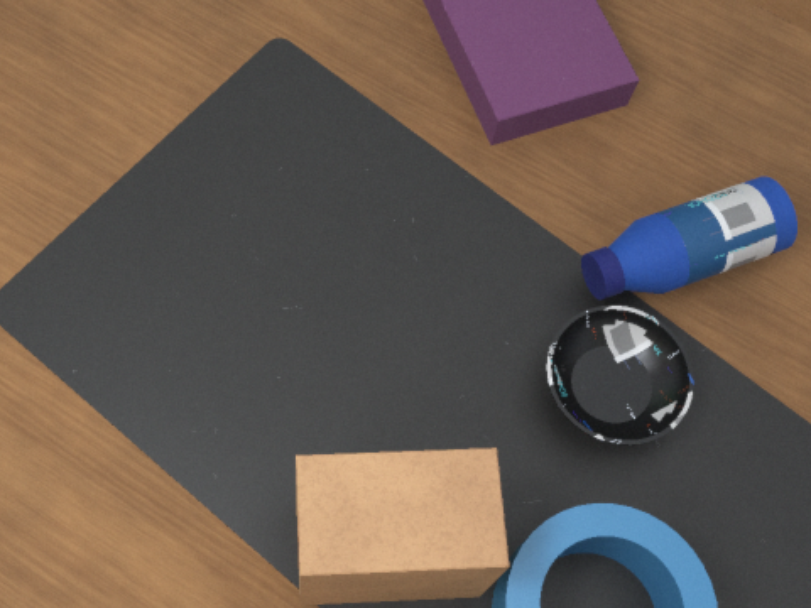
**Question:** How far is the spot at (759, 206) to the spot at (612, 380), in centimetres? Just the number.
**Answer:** 13.9

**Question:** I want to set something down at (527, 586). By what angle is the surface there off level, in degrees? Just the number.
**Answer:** 0

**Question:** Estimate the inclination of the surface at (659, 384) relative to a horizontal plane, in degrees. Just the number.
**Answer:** 36

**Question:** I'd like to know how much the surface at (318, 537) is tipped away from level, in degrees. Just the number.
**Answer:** 0

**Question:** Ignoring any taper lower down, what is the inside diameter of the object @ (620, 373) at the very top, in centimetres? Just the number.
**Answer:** 8.2

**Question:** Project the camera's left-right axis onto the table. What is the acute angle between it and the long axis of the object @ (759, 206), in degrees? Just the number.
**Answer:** 23

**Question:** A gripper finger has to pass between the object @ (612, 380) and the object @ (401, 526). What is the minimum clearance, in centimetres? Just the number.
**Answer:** 6.7

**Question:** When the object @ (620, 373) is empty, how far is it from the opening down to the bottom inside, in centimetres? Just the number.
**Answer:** 1.9

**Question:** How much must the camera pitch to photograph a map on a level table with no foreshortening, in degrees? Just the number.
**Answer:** 24

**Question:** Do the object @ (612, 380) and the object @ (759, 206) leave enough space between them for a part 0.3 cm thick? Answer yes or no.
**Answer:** yes

